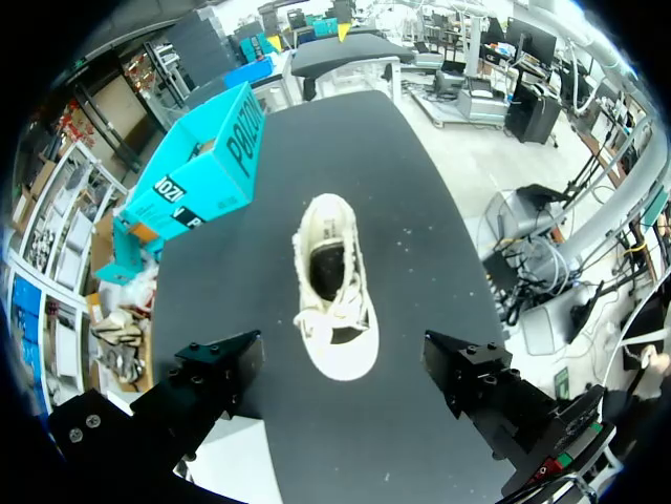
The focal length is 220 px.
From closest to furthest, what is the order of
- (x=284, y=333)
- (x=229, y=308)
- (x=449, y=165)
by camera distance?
(x=284, y=333), (x=229, y=308), (x=449, y=165)

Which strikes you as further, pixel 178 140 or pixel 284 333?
pixel 178 140

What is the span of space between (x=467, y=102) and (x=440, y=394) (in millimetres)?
2035

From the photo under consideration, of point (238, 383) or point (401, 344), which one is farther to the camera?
point (401, 344)

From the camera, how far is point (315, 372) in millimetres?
281

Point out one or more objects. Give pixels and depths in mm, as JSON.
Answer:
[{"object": "shoe", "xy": [333, 285], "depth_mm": 261}]

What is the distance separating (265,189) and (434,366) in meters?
0.453

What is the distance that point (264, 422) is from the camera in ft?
0.837

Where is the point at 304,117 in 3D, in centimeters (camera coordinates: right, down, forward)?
(-11.1, -41.4, 54.9)

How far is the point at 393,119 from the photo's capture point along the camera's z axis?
0.481 m

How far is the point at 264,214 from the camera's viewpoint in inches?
16.14

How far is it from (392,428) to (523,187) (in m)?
1.048

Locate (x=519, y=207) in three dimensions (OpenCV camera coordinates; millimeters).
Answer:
(828, -239, 773)

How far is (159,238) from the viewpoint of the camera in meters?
1.266

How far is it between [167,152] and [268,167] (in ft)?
1.176

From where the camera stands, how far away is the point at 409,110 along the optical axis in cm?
164.6

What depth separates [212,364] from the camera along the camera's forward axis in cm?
6.3

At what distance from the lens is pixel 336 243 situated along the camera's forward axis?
0.873 ft
